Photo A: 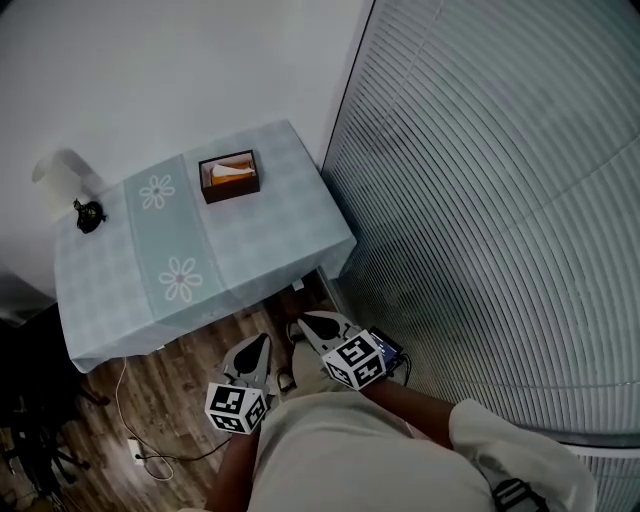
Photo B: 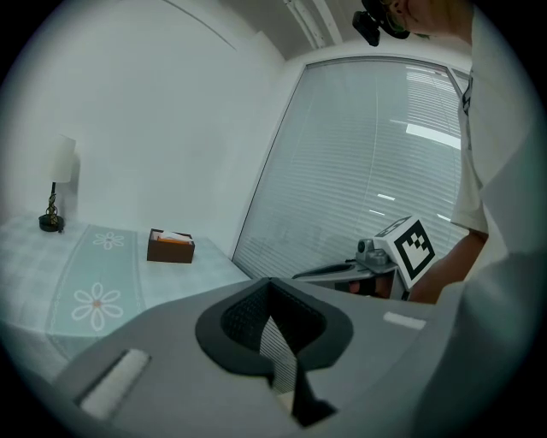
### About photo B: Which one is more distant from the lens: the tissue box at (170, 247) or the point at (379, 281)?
the tissue box at (170, 247)

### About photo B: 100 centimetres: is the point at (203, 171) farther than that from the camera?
no

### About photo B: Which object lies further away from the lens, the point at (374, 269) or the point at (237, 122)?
the point at (237, 122)

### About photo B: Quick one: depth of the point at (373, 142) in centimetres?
about 44.8 centimetres

